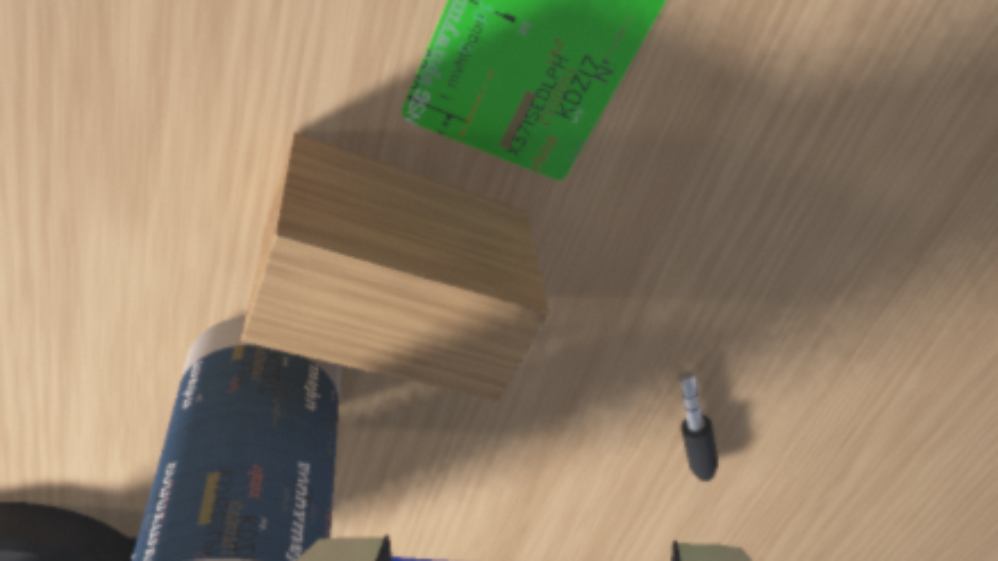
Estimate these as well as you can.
Is point (x=876, y=144) right of the gripper or left of it? -> right
Looking at the image, does the bottle seen at (x=223, y=503) sit to the right of the end effector? Answer yes or no. -> No.
Is the plug seen at (x=696, y=432) sitting left or right of the fingertips? -> right
How far in the gripper's pointing direction does the card seen at (x=544, y=32) lie beyond the fingertips (metres)? -> 0.167
